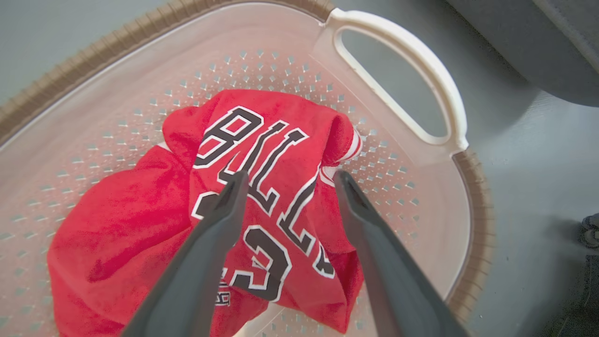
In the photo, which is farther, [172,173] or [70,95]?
[172,173]

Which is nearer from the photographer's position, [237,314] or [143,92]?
[143,92]

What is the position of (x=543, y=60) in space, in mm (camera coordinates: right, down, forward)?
(294, -120, 259)

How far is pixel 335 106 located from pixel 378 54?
188 mm

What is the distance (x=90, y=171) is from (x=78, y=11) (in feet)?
0.82

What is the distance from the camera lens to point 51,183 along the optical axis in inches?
5.79

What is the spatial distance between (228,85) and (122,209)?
0.13 meters

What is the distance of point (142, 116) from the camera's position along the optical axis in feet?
0.56

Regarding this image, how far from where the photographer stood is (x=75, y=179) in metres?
0.16

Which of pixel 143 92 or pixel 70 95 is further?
pixel 143 92

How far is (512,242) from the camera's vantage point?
0.29 m

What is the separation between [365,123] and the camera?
179 mm

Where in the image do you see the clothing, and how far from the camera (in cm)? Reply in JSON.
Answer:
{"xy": [117, 225], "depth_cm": 16.3}

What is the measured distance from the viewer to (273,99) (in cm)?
17.5

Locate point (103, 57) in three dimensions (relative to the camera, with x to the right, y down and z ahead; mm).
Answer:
(-105, -56, 121)

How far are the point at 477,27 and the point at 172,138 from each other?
393 mm

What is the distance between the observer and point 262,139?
6.07 inches

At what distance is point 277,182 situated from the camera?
0.13m
